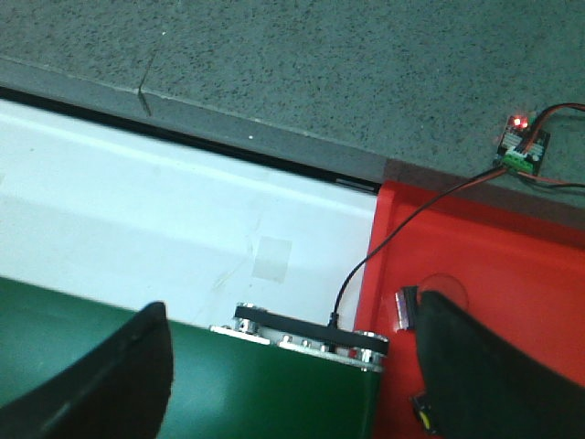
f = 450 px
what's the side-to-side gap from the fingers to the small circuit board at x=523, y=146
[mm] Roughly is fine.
right: 174mm
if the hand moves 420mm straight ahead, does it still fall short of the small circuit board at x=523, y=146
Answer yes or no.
no
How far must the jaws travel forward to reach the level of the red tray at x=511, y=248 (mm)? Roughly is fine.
about 294mm
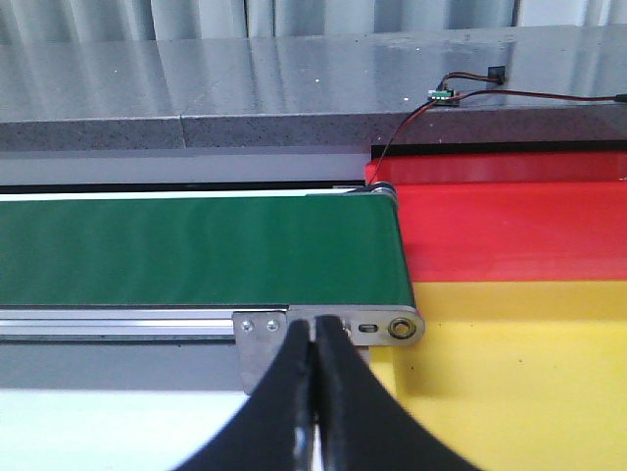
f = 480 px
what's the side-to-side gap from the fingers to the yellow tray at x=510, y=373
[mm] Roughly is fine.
right: 129mm
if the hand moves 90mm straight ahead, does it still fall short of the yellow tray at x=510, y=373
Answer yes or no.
yes
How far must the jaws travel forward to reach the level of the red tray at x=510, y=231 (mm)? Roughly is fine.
about 351mm
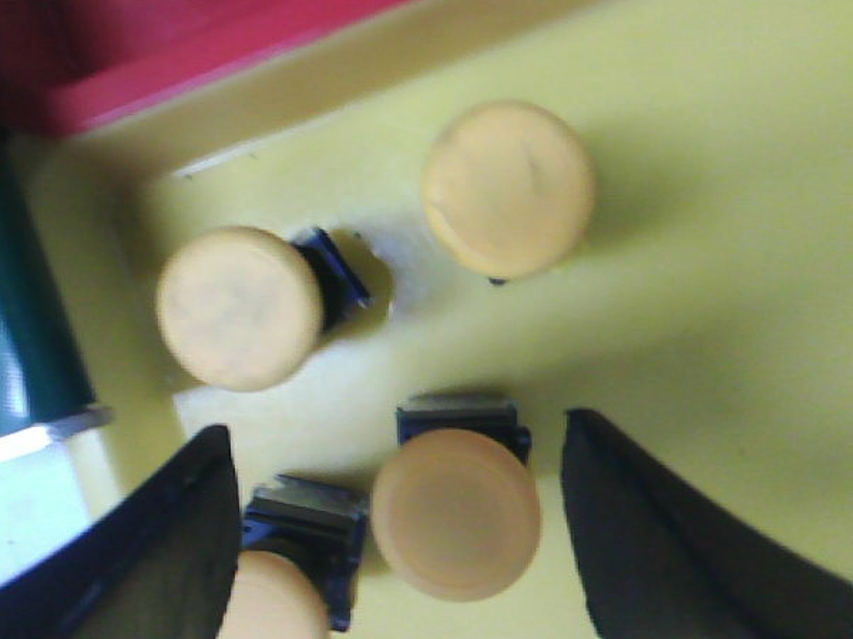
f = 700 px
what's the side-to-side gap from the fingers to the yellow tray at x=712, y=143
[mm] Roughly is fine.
right: 96mm
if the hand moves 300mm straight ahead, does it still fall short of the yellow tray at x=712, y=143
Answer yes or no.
no
